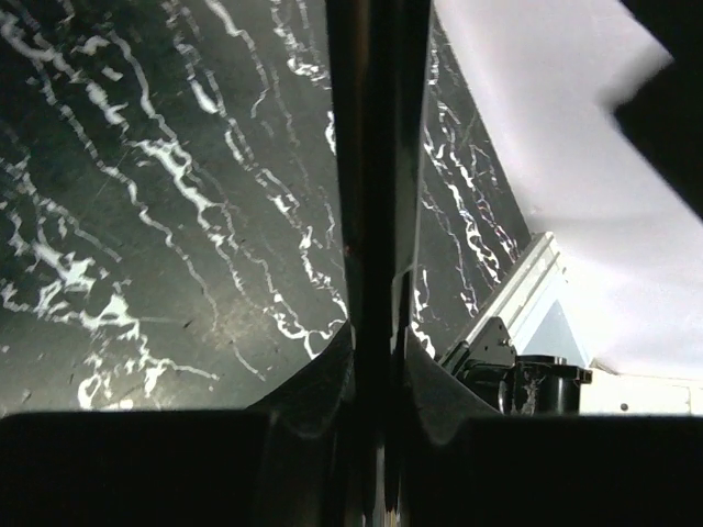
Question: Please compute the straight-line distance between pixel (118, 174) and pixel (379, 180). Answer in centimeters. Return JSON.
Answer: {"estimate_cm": 30.9}

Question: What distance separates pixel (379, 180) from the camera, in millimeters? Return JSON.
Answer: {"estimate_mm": 75}

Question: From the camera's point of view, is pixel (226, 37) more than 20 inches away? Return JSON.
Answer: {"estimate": false}

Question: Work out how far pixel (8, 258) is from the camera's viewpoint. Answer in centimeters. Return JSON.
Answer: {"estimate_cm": 29.3}

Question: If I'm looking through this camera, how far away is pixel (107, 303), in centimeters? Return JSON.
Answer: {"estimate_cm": 32.3}

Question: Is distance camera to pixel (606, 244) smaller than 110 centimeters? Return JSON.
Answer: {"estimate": true}

